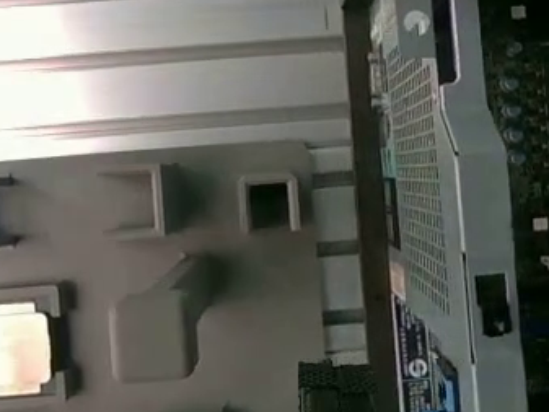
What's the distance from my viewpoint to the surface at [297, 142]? 36.8 centimeters.
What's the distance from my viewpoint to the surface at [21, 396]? 36.5 centimeters.
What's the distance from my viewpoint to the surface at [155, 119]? 37.4 centimeters.
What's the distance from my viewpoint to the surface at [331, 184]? 37.5 centimeters.
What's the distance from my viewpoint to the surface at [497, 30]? 35.1 centimeters.
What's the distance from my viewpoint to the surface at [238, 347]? 37.4 centimeters.
